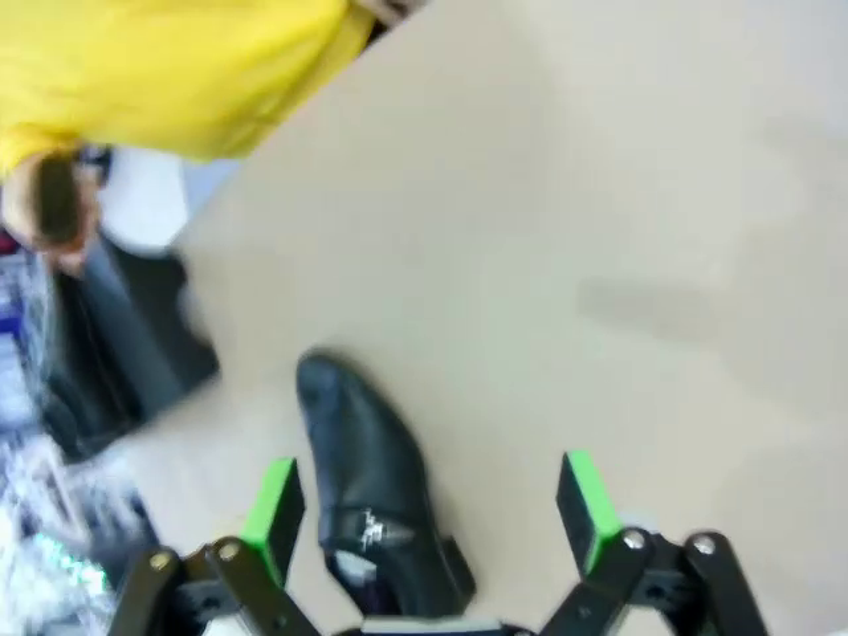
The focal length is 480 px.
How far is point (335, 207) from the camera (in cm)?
40.8
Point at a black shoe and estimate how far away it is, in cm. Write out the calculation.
Location: (369, 464)
Endpoints: (321, 510), (424, 466)
Size in pixels = √((424 - 321)² + (510 - 466)²) = 112 px
Real size ≈ 9.4 cm
Distance = focal length × real size / size in pixels = 480 × 9.4 / 112 = 40.3 cm
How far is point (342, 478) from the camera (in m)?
0.376
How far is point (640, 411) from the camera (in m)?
0.297
